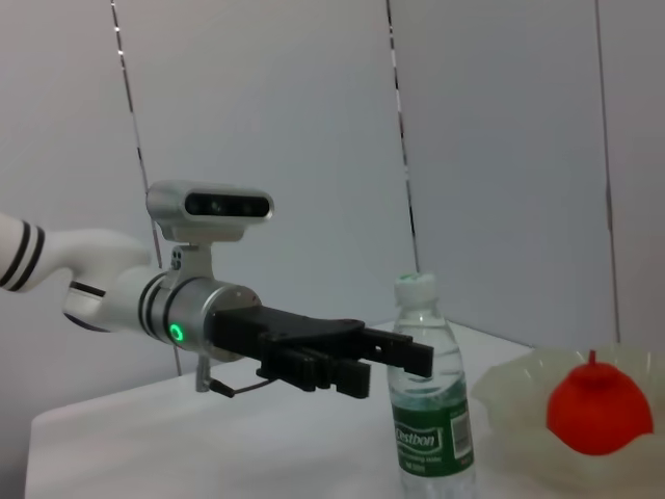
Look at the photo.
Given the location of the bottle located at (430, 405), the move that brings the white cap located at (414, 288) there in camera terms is 0.012 m right, 0.088 m down and 0.001 m forward.
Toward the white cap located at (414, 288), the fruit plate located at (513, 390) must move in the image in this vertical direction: up.
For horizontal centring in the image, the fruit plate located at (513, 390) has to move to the left.
